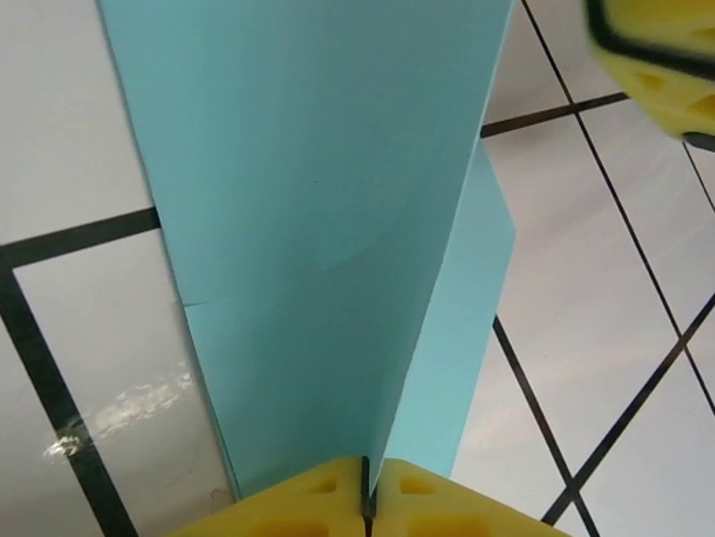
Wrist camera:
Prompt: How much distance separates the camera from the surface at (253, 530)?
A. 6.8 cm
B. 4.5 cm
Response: A

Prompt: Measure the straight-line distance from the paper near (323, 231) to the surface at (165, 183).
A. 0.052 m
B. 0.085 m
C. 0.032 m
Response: C

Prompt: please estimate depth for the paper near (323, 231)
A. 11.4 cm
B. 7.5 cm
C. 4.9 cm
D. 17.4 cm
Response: A

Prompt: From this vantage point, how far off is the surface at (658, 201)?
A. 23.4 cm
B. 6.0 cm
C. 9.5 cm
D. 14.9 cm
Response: A

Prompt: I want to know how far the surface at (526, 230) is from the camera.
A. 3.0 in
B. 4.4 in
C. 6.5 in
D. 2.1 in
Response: C

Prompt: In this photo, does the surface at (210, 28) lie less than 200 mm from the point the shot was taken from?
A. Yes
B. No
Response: A

